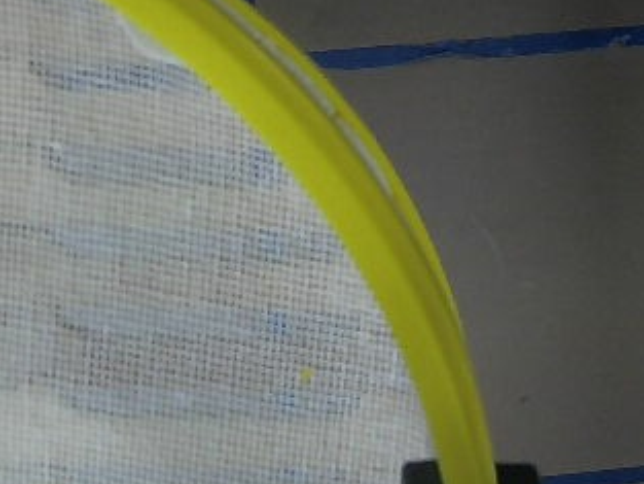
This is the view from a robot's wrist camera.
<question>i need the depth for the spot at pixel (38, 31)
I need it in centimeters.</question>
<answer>~15.0 cm</answer>
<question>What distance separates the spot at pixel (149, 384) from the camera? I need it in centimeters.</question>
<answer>~17.0 cm</answer>
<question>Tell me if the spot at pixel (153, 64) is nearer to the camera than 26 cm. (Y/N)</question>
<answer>Y</answer>
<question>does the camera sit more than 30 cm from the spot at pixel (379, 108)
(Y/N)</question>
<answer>Y</answer>
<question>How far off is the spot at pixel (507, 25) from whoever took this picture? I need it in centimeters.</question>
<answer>~44.9 cm</answer>
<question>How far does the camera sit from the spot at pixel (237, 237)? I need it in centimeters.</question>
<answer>~15.6 cm</answer>
